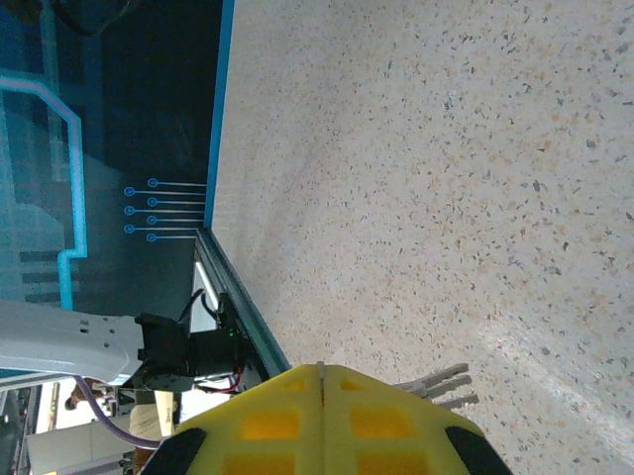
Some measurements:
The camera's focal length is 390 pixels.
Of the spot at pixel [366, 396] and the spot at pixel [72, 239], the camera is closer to the spot at pixel [366, 396].
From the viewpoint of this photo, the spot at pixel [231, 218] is 57.8cm away.
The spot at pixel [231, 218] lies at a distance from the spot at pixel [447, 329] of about 41.9cm.
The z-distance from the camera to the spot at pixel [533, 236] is 17.6cm.
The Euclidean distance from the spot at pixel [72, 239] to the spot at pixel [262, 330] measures 43.7cm.
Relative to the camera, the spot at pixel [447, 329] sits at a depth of 22.1cm.
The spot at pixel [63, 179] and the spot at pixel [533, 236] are 70.1cm apart.
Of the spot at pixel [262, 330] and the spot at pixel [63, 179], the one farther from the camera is the spot at pixel [63, 179].
